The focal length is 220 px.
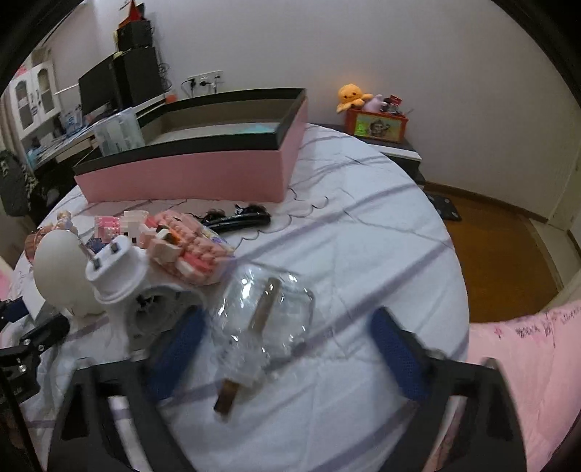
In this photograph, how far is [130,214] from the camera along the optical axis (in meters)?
0.129

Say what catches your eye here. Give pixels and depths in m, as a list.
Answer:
- white plug adapter (120, 276): 0.078 m
- brown stick (261, 320): 0.102 m

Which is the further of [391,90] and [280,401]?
[391,90]

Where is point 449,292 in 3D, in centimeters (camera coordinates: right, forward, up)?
(10.1, 11.0, -2.7)

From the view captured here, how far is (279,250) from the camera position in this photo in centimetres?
13.8

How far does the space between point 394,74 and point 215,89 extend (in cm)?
104.7

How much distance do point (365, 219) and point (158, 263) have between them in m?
0.135

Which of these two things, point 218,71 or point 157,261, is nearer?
point 157,261

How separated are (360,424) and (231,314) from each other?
0.274 feet

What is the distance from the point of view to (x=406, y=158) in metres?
0.902

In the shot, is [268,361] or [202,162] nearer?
[268,361]

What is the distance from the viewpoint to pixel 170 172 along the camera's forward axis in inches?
6.46

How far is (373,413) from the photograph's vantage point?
0.240ft

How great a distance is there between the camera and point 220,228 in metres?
0.150

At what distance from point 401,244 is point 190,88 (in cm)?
148.6

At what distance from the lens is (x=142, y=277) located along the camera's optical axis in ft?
0.270

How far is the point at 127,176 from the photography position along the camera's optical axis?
0.171 meters

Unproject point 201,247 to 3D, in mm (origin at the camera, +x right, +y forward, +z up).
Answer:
(-41, 104, 1)
